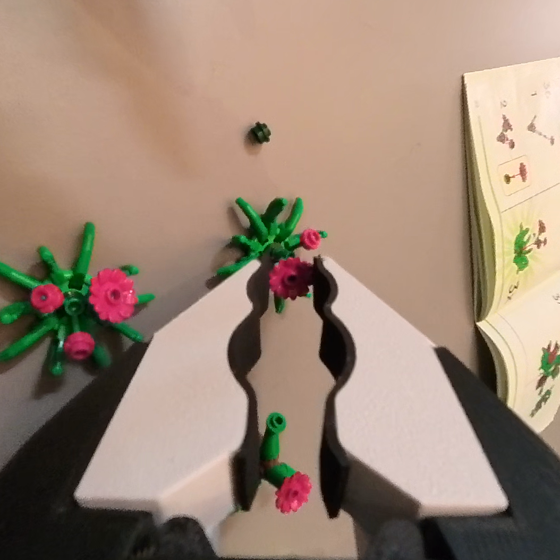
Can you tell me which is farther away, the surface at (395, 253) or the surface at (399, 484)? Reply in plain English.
the surface at (395, 253)
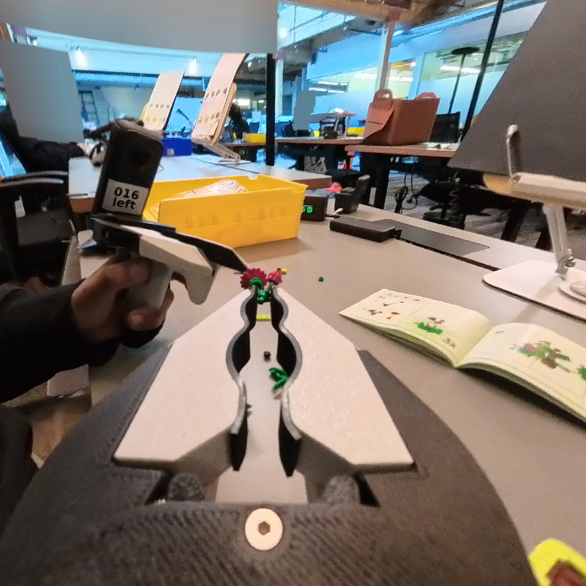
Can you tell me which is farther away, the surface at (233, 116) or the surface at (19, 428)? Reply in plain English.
the surface at (233, 116)
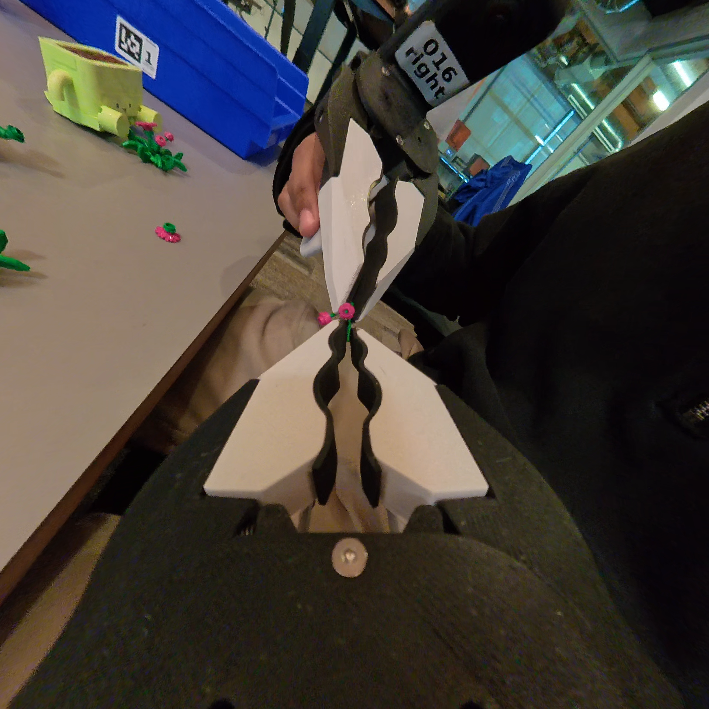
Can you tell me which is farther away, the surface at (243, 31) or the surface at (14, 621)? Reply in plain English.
the surface at (243, 31)
